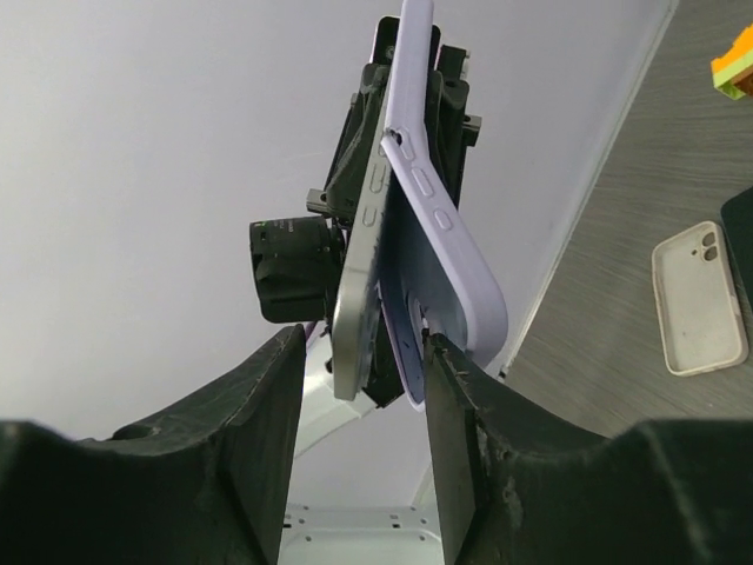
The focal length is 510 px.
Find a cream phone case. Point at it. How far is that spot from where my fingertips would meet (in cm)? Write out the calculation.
Where the fingertips would meet: at (361, 341), depth: about 14.9 cm
Cream phone case: at (704, 338), depth: about 48.5 cm
Ahead = object depth - fingertip depth = 48.5 - 14.9 = 33.6 cm
Right of the fingertips: about 32.2 cm
Down from the fingertips: about 3.5 cm
Total distance = sqrt(ahead^2 + right^2 + down^2) = sqrt(33.6^2 + 32.2^2 + 3.5^2) = 46.7 cm
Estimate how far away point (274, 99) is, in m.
0.653
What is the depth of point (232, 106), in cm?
64.3
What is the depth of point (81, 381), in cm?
68.5
